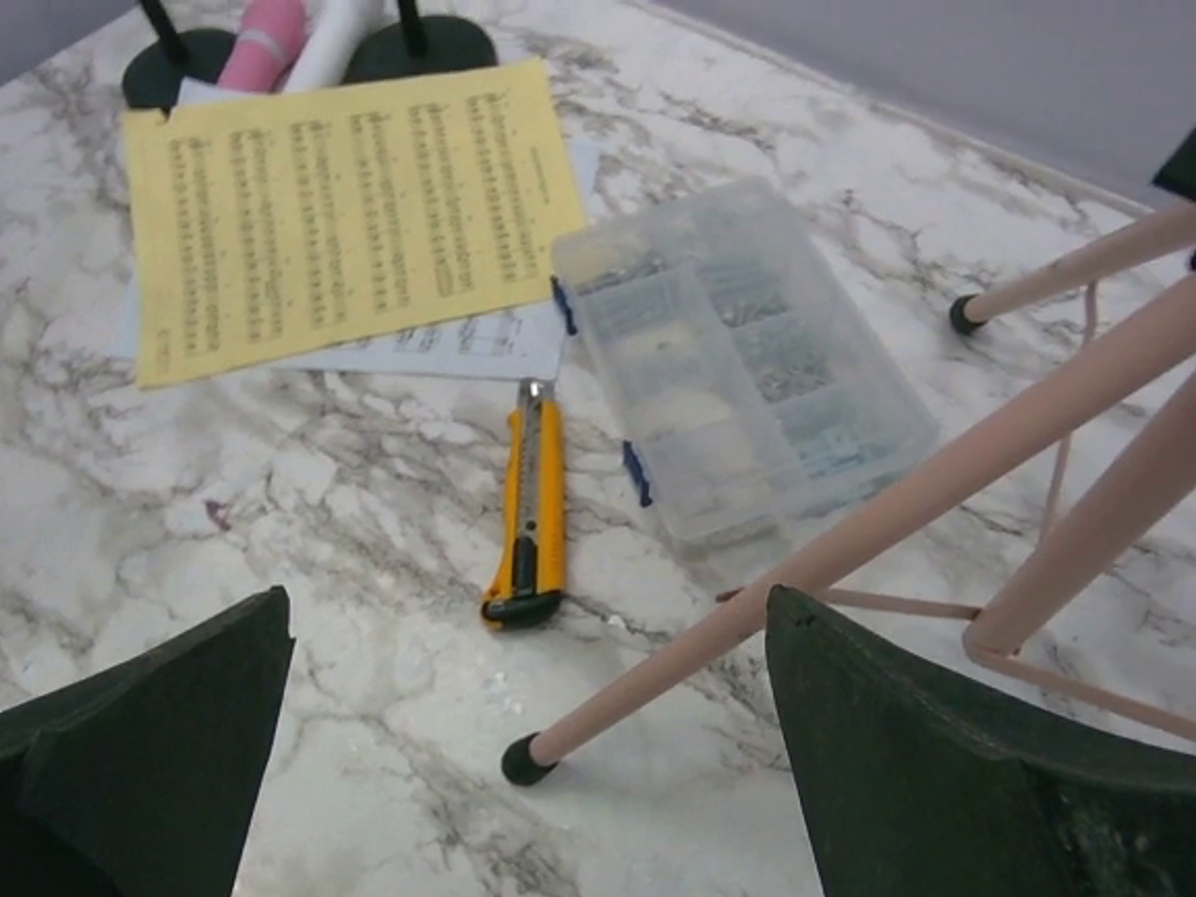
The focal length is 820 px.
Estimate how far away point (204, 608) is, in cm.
42.5
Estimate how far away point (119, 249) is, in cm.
57.3
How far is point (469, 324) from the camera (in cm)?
49.7
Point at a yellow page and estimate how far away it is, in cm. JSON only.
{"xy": [322, 218], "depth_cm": 54.5}
